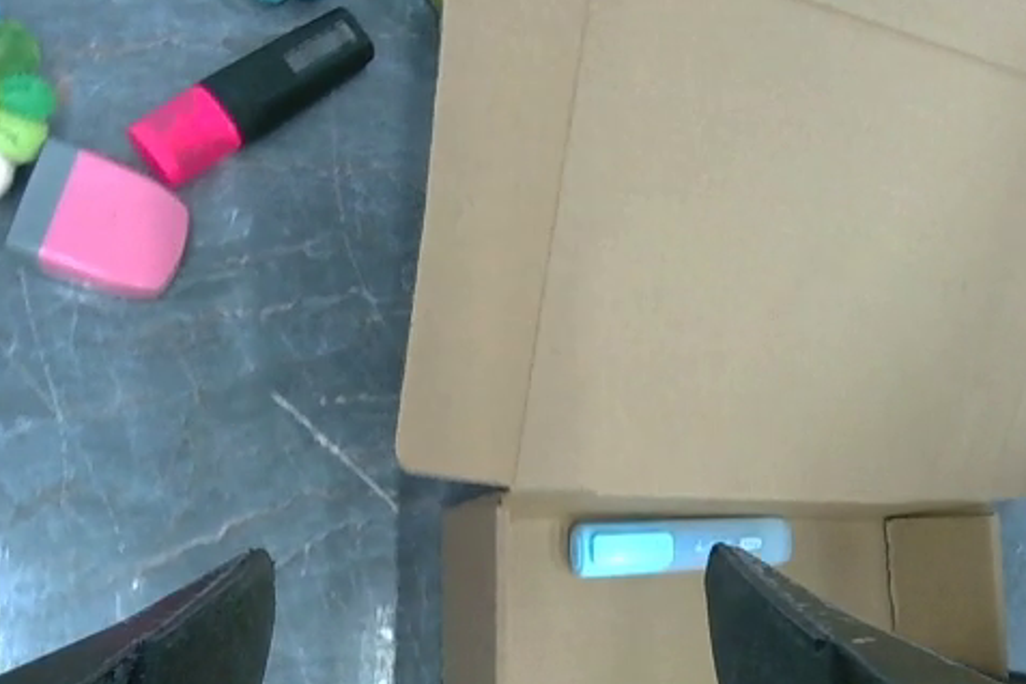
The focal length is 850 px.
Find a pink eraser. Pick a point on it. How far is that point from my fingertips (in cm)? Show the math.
Where the fingertips would meet: at (488, 566), depth ≈ 14.9 cm
Pink eraser: at (102, 226), depth ≈ 28.9 cm
Forward = object depth - fingertip depth = 28.9 - 14.9 = 14.0 cm
Right of the fingertips ≈ -13.5 cm
Down from the fingertips ≈ -9.9 cm
Distance = √(forward² + right² + down²) = √(14.0² + (-13.5)² + (-9.9)²) = 21.8 cm
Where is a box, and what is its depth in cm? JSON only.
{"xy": [799, 237], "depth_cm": 32.5}
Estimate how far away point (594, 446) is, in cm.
31.1
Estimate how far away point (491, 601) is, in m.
0.300
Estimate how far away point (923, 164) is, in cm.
33.6
